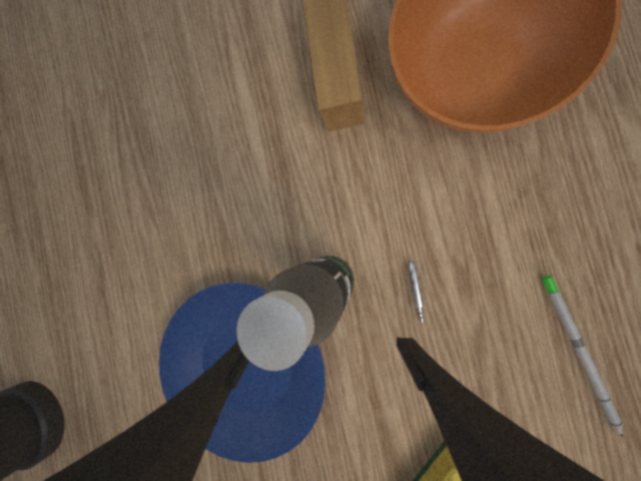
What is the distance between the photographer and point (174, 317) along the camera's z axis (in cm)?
26.5

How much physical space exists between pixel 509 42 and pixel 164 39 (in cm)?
31.7

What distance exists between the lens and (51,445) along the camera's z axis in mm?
307

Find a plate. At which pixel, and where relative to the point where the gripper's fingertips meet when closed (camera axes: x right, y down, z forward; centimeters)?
[259,395], offset (-6.0, 9.6, 12.5)

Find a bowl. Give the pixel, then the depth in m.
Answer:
[498,57], 0.223 m

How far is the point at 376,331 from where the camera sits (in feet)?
0.813

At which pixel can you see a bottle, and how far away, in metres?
(288,318), 0.112 metres

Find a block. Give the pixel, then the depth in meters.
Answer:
(334, 63), 0.208 meters

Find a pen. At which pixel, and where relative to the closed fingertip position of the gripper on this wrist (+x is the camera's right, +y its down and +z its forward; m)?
(582, 354), offset (0.194, 0.035, 0.070)

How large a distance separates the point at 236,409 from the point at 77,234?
25.5 centimetres

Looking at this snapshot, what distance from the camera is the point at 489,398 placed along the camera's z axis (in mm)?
230

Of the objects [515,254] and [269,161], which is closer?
[515,254]

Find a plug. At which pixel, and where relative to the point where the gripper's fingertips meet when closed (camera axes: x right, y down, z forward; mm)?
(416,289), offset (76, -10, 91)

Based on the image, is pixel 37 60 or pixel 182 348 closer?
pixel 182 348

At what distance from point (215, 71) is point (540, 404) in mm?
408

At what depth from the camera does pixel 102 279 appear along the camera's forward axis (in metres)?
0.304

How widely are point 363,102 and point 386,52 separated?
46 millimetres

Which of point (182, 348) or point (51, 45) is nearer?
point (182, 348)

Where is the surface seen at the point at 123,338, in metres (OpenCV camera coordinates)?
(-0.210, 0.104, 0.300)

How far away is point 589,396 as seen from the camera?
21.7 cm

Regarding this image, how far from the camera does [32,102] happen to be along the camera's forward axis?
12.62 inches

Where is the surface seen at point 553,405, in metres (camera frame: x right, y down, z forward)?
(0.183, 0.130, 0.221)

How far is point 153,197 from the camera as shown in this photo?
291 mm
